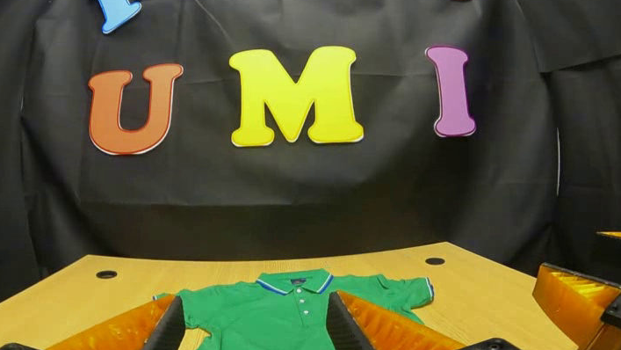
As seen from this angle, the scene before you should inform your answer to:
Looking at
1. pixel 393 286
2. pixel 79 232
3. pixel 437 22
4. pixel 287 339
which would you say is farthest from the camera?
pixel 437 22

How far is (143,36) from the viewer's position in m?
0.634

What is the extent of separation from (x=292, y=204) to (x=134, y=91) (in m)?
0.563

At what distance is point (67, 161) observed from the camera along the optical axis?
58.8 cm

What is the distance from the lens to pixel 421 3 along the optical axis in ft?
2.490

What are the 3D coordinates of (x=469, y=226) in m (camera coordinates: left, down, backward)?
(-0.490, 0.176, -0.751)

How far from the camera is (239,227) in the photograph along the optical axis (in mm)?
705

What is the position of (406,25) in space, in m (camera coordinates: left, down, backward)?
(-0.329, -0.527, -0.750)

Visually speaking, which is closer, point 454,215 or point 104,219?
point 104,219

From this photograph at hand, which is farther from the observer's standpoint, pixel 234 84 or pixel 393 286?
pixel 234 84

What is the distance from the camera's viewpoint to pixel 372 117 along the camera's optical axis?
2.425 ft

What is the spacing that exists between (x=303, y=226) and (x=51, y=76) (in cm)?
92.8

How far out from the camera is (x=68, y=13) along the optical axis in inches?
20.68

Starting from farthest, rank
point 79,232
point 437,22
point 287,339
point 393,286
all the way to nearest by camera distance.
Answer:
point 437,22, point 79,232, point 393,286, point 287,339

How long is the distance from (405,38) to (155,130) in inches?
31.56

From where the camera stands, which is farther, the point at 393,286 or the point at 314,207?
the point at 314,207

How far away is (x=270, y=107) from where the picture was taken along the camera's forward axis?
2.304 ft

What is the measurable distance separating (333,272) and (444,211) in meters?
0.397

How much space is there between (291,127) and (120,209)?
0.533 meters

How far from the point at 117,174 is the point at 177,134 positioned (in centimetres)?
21.7

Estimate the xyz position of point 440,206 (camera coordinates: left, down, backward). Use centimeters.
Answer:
(-39.4, 10.6, -78.3)

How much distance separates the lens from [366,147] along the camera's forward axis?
740 millimetres

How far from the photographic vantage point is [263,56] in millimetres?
696
